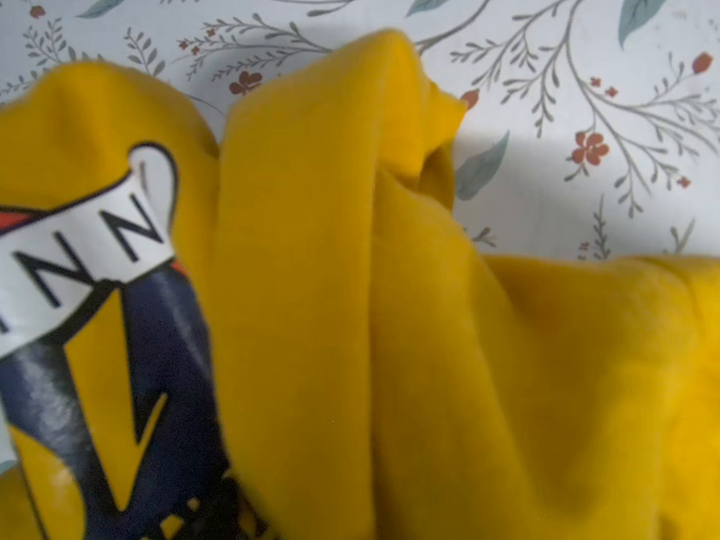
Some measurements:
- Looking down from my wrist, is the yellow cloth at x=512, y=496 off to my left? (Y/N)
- N
